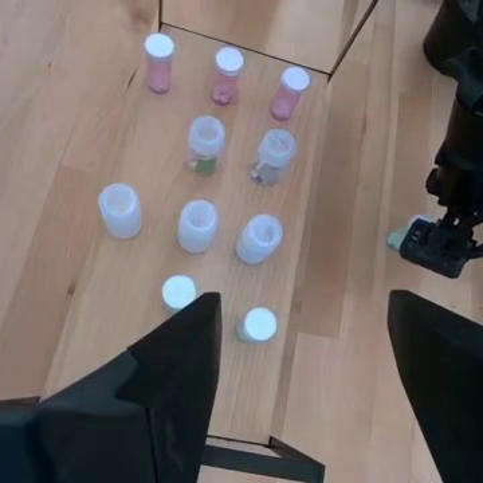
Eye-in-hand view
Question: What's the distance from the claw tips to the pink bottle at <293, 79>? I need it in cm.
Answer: 36.5 cm

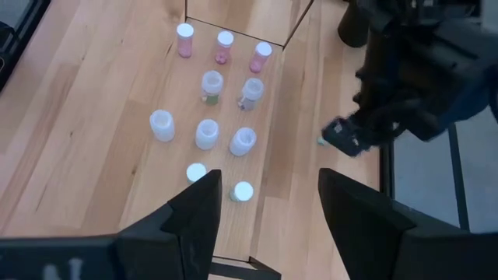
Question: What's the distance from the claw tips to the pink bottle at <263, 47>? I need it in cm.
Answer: 36.7 cm

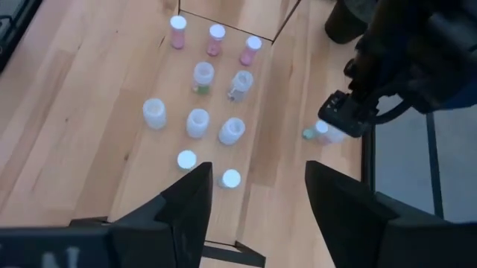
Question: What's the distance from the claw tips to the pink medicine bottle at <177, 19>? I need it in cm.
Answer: 37.7 cm

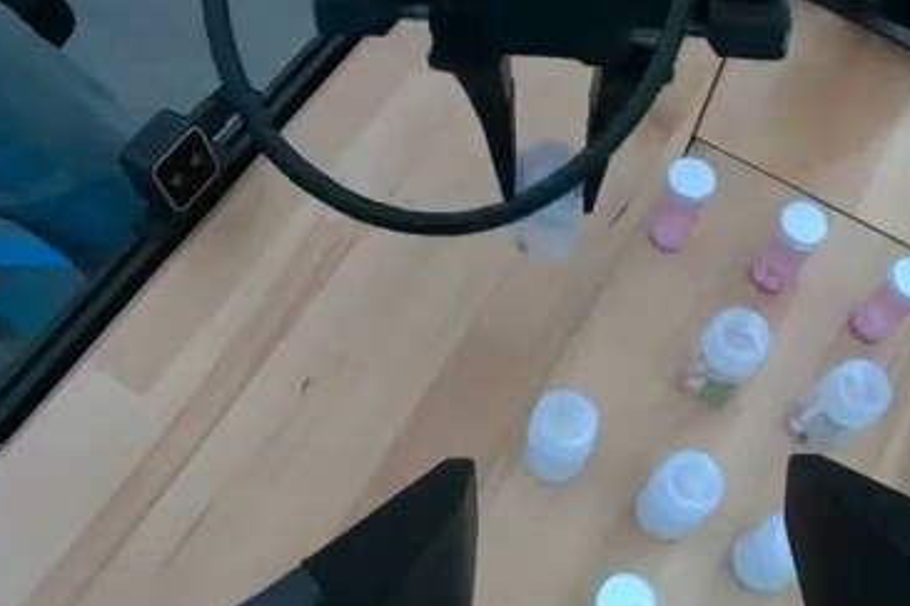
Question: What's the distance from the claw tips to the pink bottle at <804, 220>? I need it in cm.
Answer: 37.0 cm

